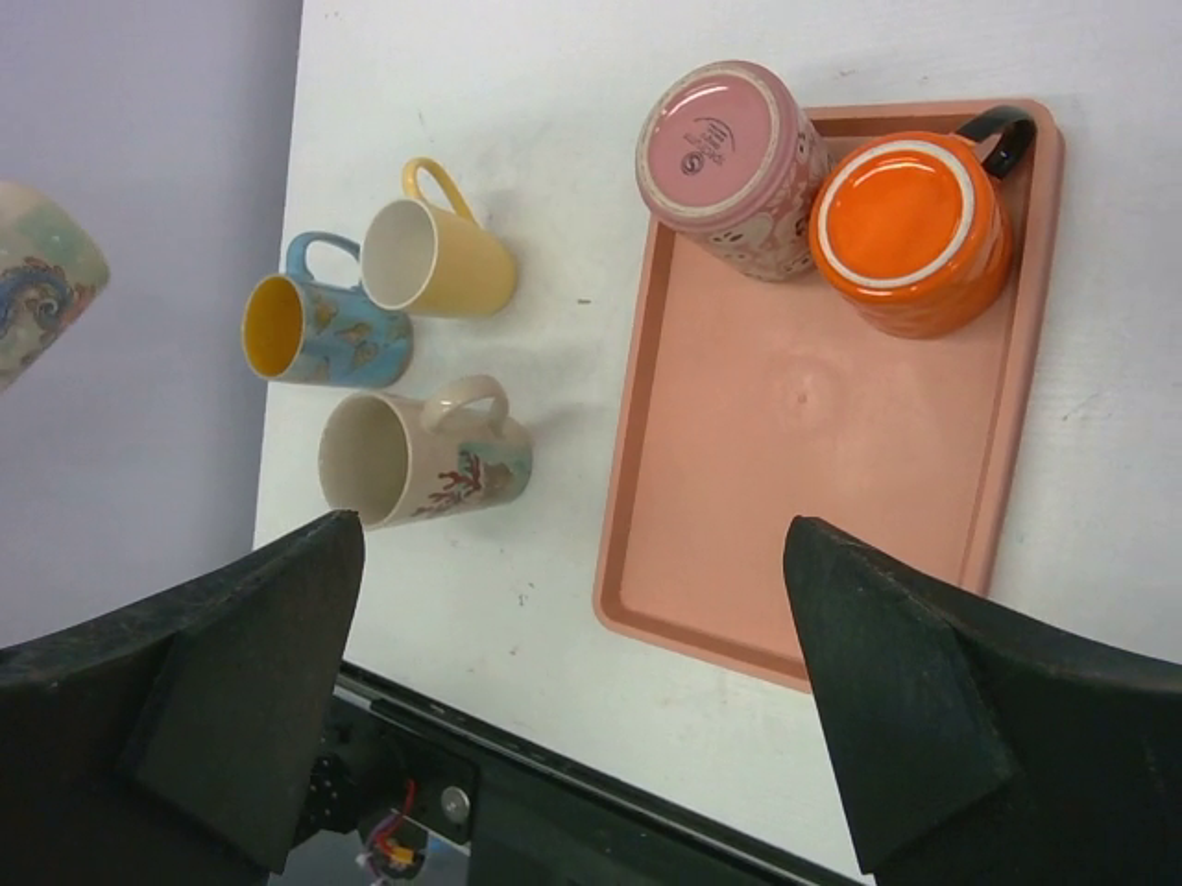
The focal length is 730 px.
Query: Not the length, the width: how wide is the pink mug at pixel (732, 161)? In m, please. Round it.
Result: 0.09 meters.
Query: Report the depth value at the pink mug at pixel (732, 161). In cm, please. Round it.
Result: 35 centimeters.
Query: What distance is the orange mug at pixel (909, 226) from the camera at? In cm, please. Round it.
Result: 33 centimeters.
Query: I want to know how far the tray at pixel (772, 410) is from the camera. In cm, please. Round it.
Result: 46 centimeters.
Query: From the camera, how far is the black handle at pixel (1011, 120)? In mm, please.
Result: 349 millimeters.
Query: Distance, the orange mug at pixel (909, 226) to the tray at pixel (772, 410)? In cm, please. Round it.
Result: 15 centimeters.
